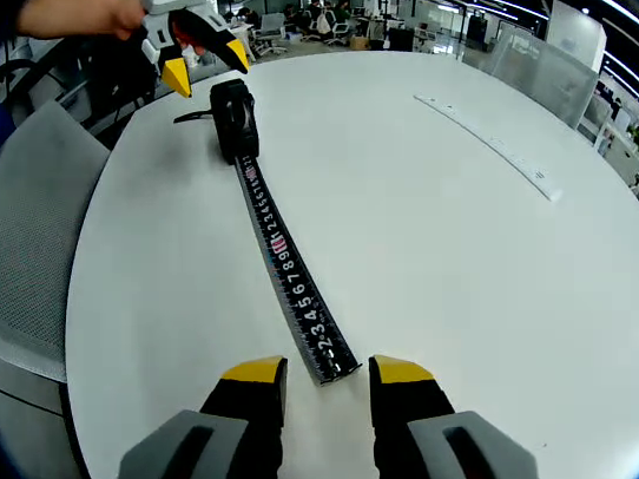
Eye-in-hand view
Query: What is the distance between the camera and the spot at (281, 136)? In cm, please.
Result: 29.8 cm or so.
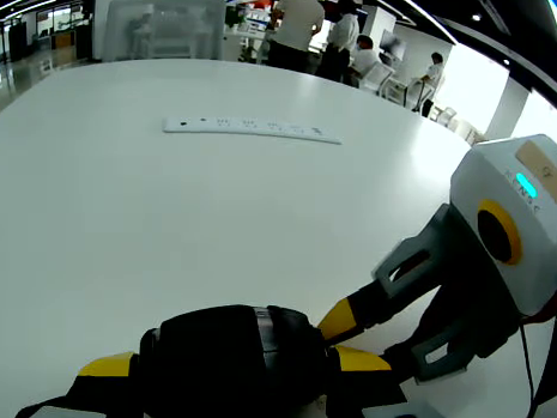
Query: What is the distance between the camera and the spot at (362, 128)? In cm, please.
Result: 53.7 cm or so.
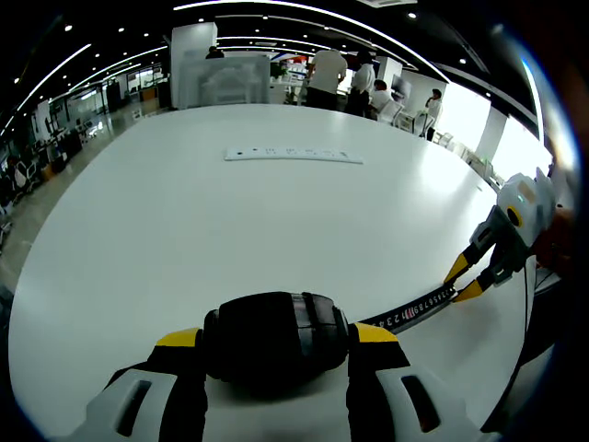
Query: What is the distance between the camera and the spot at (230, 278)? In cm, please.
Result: 17.6 cm or so.
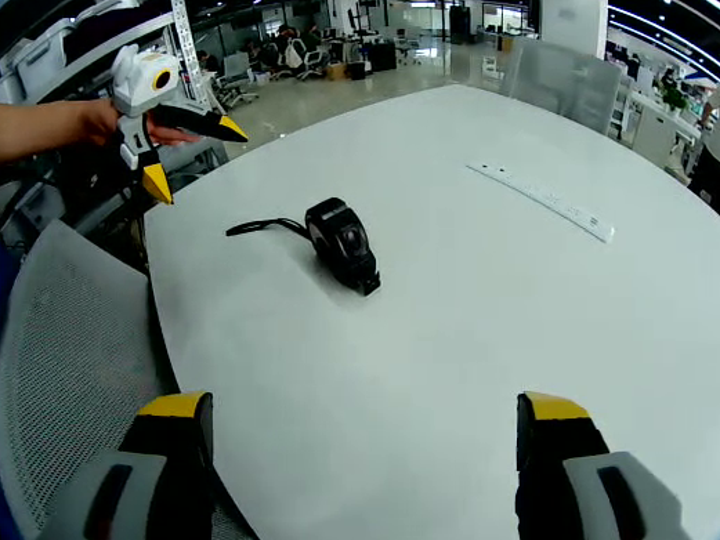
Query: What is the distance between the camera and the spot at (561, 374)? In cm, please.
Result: 23.6 cm or so.
